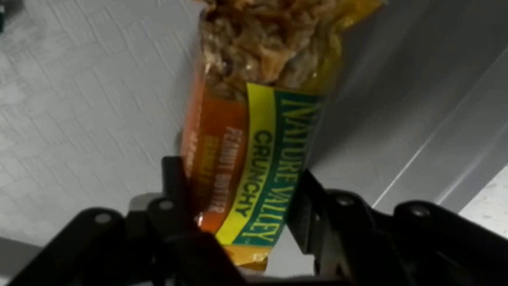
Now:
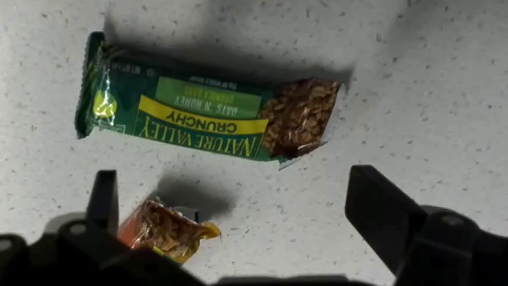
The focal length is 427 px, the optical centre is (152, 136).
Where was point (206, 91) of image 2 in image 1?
out of view
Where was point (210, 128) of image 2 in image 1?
out of view
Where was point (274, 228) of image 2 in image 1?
out of view
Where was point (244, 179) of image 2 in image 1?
out of view
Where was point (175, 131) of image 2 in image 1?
out of view
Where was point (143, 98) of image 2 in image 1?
out of view
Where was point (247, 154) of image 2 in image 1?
out of view
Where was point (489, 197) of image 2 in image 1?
out of view
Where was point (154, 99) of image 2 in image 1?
out of view
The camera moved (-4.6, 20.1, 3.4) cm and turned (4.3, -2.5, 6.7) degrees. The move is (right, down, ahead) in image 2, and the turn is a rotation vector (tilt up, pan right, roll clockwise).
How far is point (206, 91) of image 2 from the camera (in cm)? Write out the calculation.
Match in image 1: out of view, so can't triangulate
Estimated depth ~ 21.0 cm
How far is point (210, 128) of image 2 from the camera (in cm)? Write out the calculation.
Match in image 1: out of view, so can't triangulate
Estimated depth ~ 21.9 cm
